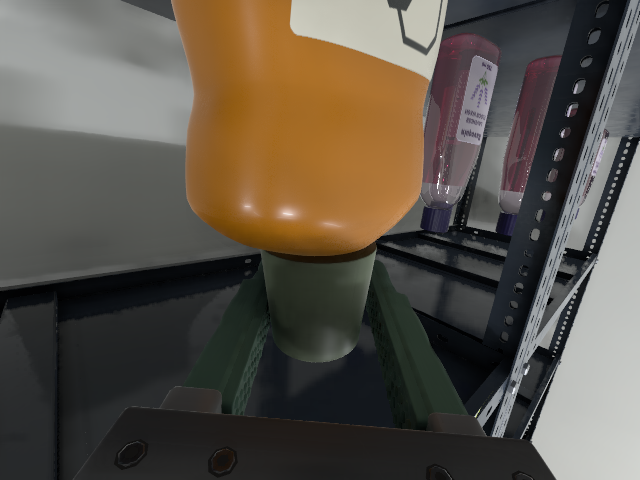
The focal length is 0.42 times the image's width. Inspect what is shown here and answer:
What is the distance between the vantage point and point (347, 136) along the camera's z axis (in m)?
0.069

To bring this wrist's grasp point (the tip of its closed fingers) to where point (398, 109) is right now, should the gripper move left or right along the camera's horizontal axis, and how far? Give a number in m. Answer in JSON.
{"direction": "right", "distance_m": 0.020}

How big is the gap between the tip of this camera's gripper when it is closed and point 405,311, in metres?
0.062

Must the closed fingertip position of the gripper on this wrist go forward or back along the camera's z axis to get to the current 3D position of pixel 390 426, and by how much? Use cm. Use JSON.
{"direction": "forward", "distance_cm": 8.7}

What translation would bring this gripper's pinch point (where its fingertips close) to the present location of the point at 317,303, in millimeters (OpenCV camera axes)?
(-3, 4, -74)

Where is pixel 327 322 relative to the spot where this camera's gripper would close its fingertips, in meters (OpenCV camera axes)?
(0.000, 0.011, -0.071)

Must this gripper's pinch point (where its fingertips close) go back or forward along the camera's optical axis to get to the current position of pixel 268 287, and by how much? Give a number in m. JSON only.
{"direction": "back", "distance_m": 0.065}

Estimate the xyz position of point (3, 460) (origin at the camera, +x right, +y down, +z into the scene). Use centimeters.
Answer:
(-19.9, 13.9, 18.1)

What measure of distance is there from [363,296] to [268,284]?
34 mm

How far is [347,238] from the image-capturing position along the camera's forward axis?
0.271 feet

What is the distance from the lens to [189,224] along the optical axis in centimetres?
53.0

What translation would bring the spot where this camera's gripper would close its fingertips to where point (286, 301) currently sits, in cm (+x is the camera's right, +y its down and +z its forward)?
(-1.3, 0.4, -7.1)

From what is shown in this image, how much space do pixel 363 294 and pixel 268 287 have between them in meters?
0.034

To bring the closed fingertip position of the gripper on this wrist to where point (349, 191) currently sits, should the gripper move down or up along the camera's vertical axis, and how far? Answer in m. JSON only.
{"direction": "up", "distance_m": 0.029}

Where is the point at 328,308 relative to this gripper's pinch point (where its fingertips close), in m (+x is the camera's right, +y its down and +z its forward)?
(0.001, 0.006, -0.073)

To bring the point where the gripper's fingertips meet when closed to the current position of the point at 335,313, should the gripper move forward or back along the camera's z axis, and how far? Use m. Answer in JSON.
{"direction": "back", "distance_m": 0.071}

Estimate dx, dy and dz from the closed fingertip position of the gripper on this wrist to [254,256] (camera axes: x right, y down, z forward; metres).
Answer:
(-0.137, 0.018, 0.426)

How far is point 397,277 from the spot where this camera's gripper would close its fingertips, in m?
0.487

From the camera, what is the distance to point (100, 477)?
0.044m

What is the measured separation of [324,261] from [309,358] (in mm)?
39
